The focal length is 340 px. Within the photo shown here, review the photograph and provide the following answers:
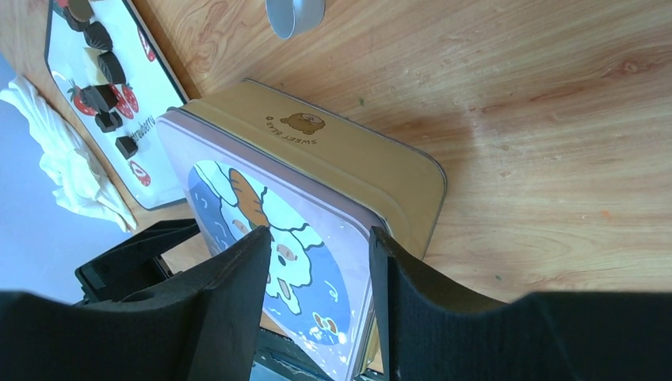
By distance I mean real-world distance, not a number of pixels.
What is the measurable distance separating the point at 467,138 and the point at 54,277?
94.1 centimetres

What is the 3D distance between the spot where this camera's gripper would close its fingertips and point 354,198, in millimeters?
26

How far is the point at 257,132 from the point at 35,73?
0.70m

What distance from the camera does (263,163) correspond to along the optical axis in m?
0.18

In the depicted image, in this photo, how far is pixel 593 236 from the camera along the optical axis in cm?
16.1

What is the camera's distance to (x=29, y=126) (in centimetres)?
75.6

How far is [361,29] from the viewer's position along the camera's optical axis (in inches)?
7.12

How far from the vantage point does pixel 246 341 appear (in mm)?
106

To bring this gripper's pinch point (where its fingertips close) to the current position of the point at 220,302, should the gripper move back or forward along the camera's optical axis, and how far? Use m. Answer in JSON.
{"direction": "back", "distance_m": 0.067}

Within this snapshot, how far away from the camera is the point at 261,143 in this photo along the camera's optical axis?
0.19 meters

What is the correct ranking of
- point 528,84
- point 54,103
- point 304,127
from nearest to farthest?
point 528,84 → point 304,127 → point 54,103

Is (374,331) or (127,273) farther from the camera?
(127,273)

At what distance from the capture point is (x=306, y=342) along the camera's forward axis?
0.28m

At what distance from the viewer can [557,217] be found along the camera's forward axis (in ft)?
0.55

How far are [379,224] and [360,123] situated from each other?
0.08 meters

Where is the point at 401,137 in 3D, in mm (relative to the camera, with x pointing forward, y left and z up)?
(201, -40, 30)

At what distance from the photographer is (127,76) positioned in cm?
38.6

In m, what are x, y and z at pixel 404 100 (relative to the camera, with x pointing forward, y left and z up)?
(0.187, -0.039, 0.048)

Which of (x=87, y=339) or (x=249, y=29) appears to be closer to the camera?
(x=87, y=339)

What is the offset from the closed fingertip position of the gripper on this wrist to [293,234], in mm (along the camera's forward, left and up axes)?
(51, 17, -7)

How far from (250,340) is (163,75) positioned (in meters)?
0.30

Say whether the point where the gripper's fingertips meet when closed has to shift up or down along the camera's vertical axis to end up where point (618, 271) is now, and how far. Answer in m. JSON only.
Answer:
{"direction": "down", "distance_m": 0.020}

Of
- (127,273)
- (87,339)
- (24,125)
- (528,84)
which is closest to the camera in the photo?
(87,339)

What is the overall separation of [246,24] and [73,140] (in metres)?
0.62

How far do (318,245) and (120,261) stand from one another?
7.69 inches

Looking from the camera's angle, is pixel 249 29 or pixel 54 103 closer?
pixel 249 29

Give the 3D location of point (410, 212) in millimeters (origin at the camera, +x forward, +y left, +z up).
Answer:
(169, -38, -12)
